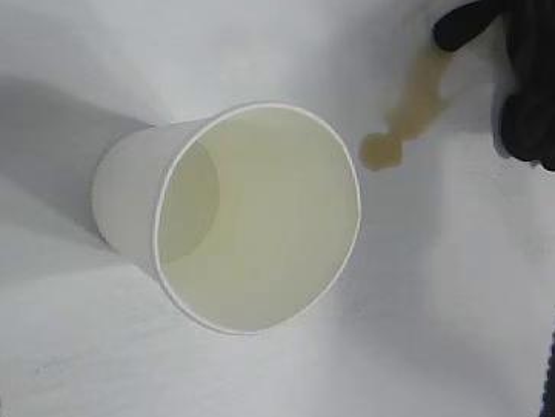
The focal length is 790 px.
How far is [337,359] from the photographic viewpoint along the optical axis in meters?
0.355

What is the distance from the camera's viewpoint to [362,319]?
1.184ft

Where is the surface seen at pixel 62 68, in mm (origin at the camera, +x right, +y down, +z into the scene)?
(-75, -49, 275)

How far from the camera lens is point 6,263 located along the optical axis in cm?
26.9

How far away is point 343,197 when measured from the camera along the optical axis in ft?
0.795

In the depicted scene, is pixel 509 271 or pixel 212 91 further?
pixel 509 271

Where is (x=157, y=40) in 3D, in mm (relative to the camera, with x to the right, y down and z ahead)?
(-45, -62, 294)

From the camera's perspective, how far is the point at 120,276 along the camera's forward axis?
293 mm

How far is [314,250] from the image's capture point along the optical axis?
0.809 ft

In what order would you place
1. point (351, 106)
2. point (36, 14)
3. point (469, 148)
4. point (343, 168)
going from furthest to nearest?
point (469, 148), point (351, 106), point (36, 14), point (343, 168)

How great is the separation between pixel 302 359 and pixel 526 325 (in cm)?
14.7

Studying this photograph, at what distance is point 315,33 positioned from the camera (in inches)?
13.15

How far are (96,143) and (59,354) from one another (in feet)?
0.248

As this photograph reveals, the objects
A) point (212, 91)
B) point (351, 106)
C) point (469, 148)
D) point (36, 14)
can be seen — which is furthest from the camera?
point (469, 148)

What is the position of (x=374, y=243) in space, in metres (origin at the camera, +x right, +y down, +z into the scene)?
(0.044, 0.016, 0.362)

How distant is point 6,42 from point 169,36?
0.197ft

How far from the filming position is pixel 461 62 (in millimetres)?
384

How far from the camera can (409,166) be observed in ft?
1.214

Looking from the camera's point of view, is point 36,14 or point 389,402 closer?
point 36,14

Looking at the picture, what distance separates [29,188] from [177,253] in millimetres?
62

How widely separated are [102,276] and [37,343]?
3.2 centimetres

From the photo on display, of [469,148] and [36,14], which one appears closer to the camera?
[36,14]

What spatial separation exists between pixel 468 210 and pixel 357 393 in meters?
0.106
